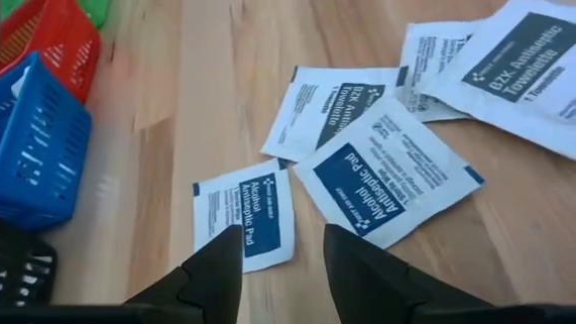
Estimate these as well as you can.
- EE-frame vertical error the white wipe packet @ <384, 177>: up by 16 mm
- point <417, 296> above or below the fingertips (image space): below
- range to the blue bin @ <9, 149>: 181 mm
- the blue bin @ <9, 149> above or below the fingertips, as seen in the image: above
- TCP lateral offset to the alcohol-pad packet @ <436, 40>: right by 67 mm
